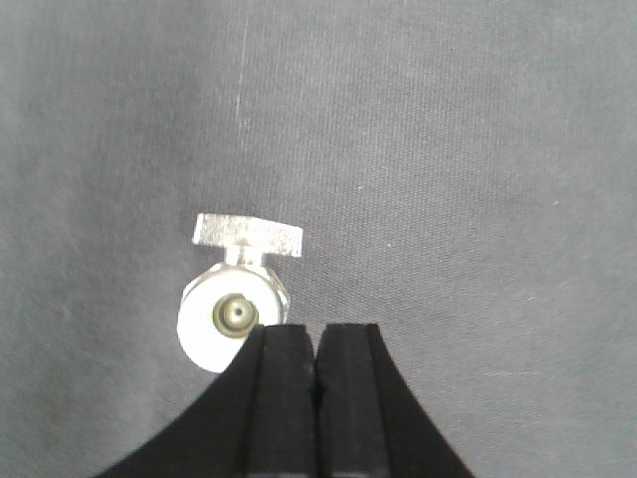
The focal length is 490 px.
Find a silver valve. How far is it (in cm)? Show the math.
Position in the image: (240, 294)
Edges: (188, 285), (288, 305)
Apparent span = sqrt((288 - 188)**2 + (305 - 285)**2) = 102 px
Real span ~ 4.1 cm
Depth = focal length * real span / apparent span = 490 * 4.1 / 102 = 19.7 cm
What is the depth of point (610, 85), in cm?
28.2
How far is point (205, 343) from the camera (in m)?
0.183
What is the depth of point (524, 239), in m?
0.277
